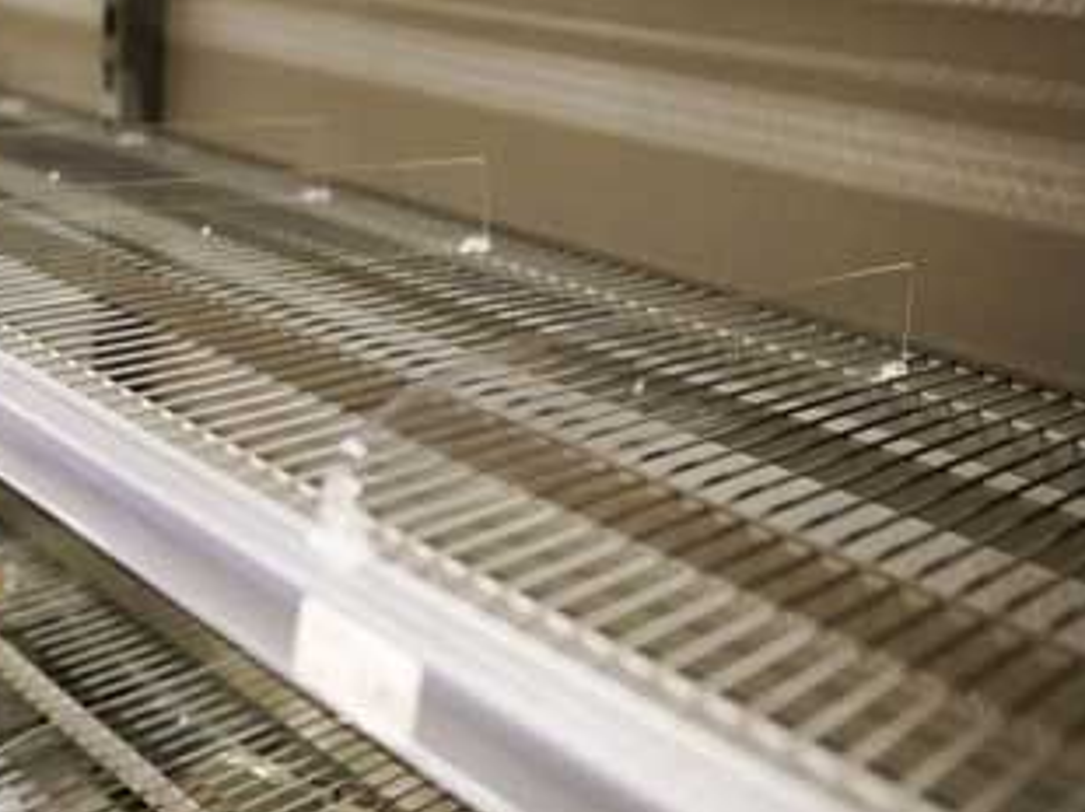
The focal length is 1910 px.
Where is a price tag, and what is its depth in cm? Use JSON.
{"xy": [358, 673], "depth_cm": 67.5}
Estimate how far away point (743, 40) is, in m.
0.99
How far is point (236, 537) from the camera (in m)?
0.73
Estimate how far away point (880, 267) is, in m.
0.93
